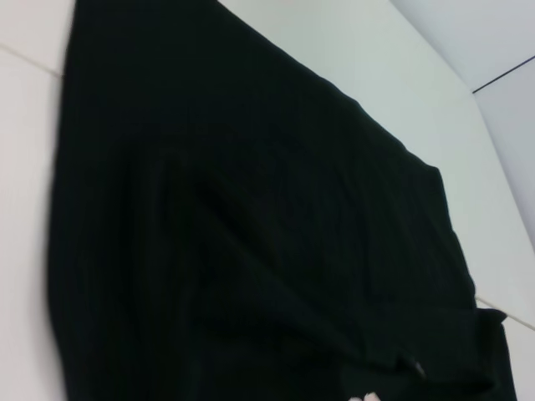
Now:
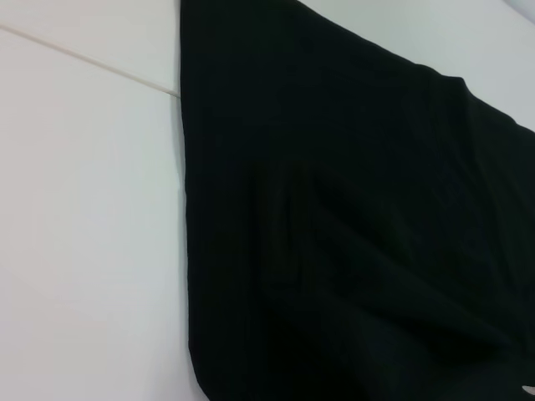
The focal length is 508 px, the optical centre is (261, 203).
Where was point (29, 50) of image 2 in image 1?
out of view
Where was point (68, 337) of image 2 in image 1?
out of view
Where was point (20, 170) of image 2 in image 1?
out of view
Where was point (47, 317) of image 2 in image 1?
out of view
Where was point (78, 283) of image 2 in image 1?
out of view
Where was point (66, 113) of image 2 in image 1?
out of view
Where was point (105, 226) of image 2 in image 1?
out of view
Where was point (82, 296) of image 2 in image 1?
out of view
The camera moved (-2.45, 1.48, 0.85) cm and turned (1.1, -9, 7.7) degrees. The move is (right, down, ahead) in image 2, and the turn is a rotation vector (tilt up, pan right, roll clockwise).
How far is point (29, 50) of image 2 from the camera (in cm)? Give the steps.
In image 1: out of view, so can't triangulate
Depth ≈ 26.4 cm
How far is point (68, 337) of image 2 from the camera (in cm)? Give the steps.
In image 1: out of view, so can't triangulate
Depth ≈ 19.9 cm
